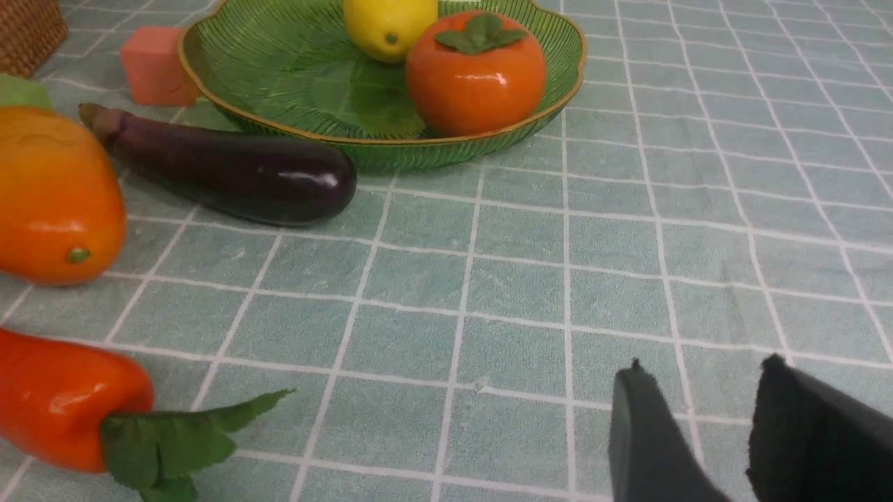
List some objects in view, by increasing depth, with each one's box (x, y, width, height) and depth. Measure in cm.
orange bell pepper: [0, 328, 292, 174], 20.0 cm
orange persimmon: [0, 106, 126, 180], 25.0 cm
purple eggplant: [78, 103, 279, 124], 29.6 cm
light green object: [0, 73, 53, 37], 33.7 cm
orange persimmon: [405, 10, 142, 127], 34.0 cm
pink block: [120, 26, 79, 81], 38.6 cm
green glass bowl: [179, 0, 408, 174], 43.8 cm

